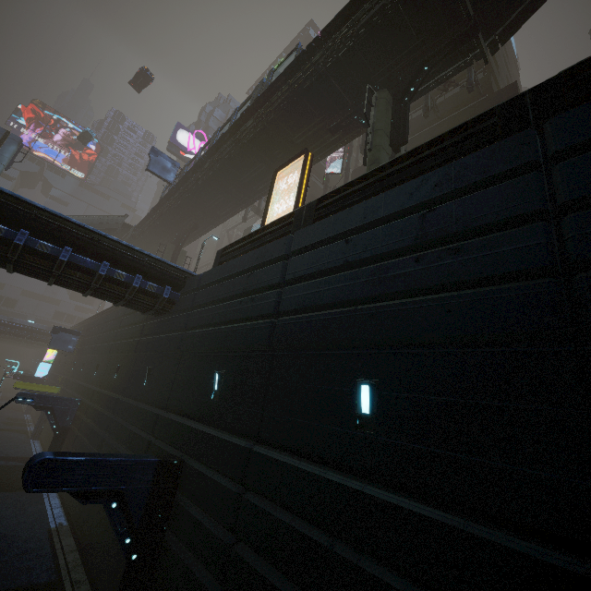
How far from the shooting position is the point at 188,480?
827 cm

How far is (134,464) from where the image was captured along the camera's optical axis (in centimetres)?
786

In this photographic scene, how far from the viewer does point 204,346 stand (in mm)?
10555

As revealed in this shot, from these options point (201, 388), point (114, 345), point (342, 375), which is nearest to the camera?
point (342, 375)

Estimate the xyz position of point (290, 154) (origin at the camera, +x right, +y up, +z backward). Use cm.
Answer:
(-36, 984, -2066)

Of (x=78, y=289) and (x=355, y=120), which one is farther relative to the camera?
(x=355, y=120)

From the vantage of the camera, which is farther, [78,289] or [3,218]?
[78,289]

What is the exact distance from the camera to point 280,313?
8117 millimetres

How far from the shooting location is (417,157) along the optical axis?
7141 millimetres

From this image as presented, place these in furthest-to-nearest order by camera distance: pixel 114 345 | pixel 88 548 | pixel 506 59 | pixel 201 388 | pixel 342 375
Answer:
1. pixel 506 59
2. pixel 114 345
3. pixel 88 548
4. pixel 201 388
5. pixel 342 375

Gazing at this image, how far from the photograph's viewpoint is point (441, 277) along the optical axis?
5090 mm

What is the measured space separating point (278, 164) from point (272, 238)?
13.2m

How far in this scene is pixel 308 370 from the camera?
681cm

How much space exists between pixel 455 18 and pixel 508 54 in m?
27.6

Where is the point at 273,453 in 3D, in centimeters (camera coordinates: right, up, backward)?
(-47, -346, -645)

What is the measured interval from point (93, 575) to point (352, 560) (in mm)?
12007

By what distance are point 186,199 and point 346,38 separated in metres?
18.8

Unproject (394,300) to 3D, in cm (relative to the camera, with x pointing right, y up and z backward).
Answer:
(196, -10, -585)

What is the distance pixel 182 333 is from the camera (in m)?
12.5

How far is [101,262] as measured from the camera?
1255 cm

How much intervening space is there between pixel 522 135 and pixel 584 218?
196 centimetres

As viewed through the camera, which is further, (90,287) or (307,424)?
(90,287)

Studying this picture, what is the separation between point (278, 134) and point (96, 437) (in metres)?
20.7
